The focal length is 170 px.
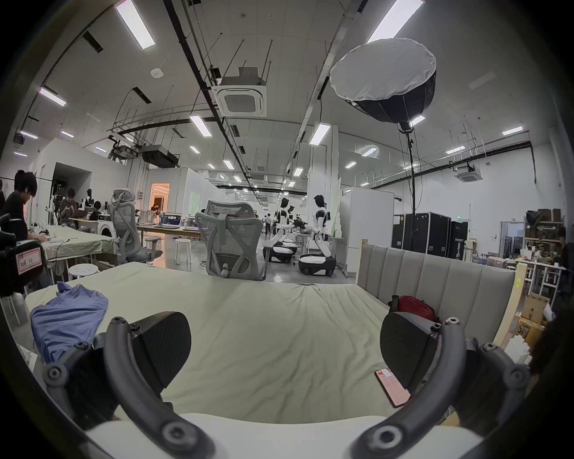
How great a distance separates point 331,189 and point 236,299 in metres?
5.928

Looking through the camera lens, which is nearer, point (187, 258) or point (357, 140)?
point (187, 258)

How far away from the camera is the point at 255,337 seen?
1.852 feet

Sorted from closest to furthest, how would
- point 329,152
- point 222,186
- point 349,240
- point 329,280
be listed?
point 329,280, point 349,240, point 329,152, point 222,186

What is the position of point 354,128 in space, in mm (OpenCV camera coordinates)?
(2705, -4060, 5669)

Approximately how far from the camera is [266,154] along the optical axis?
7.906 meters

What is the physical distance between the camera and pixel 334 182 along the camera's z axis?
6138 mm

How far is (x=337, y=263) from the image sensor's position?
3.757 metres

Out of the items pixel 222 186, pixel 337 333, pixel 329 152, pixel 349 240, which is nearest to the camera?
pixel 337 333

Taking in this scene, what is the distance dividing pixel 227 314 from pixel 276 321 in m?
0.230

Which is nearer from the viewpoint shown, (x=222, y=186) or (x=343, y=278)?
(x=343, y=278)

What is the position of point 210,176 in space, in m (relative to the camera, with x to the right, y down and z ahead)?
(-3.822, -2.648, 7.646)

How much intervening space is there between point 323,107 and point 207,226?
584.9cm

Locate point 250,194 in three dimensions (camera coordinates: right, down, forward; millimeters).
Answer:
(-1751, -1722, 8051)

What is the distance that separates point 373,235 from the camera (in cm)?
317.1

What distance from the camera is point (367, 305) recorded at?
0.885 meters

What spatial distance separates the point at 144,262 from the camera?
4.798ft

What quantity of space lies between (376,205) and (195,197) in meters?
7.228

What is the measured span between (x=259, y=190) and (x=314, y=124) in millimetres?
3864

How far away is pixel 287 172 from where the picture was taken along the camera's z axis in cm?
803.8

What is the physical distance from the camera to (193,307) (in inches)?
27.58

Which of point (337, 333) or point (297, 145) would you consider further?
point (297, 145)

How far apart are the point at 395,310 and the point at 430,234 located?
3740 mm
